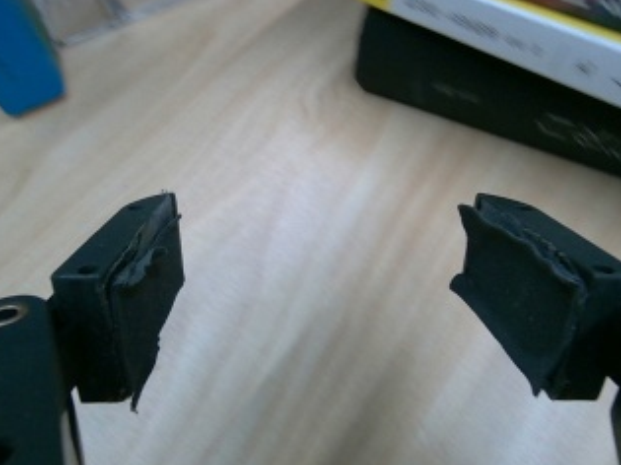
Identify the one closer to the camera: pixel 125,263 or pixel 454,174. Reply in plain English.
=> Of pixel 454,174 and pixel 125,263, the one nearer the lens is pixel 125,263.
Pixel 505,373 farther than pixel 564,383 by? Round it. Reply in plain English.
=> The extra depth of pixel 505,373 over pixel 564,383 is 0.05 m.
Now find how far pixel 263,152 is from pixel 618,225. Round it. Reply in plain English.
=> In the real scene, pixel 618,225 and pixel 263,152 are separated by 0.13 m, point to point.
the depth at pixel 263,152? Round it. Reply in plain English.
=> Along the camera's viewing axis, pixel 263,152 is 0.18 m out.
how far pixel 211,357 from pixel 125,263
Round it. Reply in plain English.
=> The real-world distance between pixel 211,357 and pixel 125,263 is approximately 0.07 m.
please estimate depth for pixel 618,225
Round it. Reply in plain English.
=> The picture puts pixel 618,225 at a depth of 0.15 m.
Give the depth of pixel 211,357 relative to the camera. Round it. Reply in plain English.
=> The distance from the camera to pixel 211,357 is 0.13 m.
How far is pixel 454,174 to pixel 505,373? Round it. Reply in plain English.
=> The direct distance between pixel 454,174 and pixel 505,373 works out to 0.08 m.
